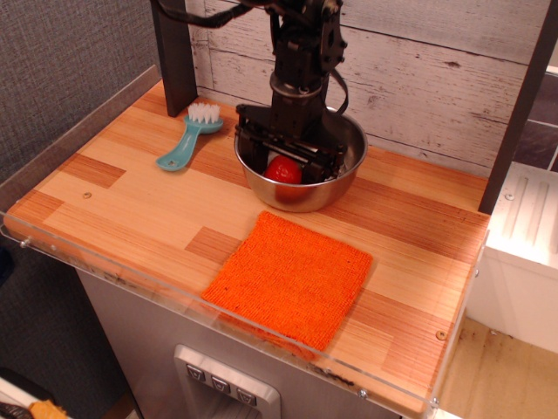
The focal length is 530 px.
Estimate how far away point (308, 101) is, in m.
0.409
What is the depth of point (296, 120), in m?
0.416
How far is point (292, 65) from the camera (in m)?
0.386
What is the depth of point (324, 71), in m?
0.388
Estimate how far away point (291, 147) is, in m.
0.449
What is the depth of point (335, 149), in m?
0.424
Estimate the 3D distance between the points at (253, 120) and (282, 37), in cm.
8.3
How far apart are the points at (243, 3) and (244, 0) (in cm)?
0.2
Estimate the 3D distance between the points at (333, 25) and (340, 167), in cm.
11.9
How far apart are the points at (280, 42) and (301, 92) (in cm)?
4.0
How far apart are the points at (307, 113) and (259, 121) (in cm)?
4.4
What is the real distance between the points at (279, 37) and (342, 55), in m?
0.053
